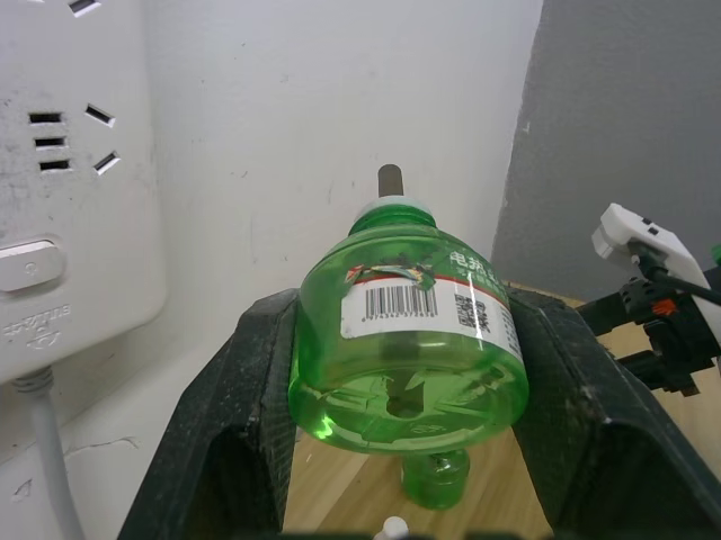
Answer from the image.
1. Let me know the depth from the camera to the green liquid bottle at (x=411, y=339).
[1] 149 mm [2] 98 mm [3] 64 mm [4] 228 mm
3
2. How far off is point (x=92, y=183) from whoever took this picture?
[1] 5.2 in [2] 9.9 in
1
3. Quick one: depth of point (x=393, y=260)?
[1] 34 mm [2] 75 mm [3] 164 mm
2
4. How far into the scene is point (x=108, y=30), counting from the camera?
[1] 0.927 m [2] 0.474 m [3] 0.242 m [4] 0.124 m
4
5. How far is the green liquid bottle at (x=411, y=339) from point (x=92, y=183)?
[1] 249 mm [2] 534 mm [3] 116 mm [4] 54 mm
3
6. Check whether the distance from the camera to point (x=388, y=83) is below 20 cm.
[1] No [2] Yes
1
